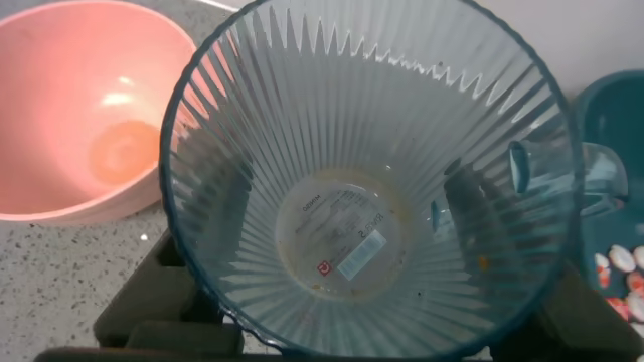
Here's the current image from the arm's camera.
> Range to the point at column 251, row 97? In inches, please.
The point at column 251, row 97 is at a depth of 4 inches.
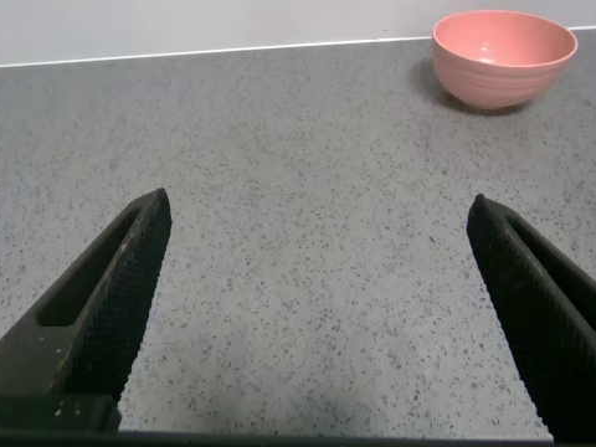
> Range to the point at column 421, row 245? In inches, please.
The point at column 421, row 245 is at a depth of 13 inches.
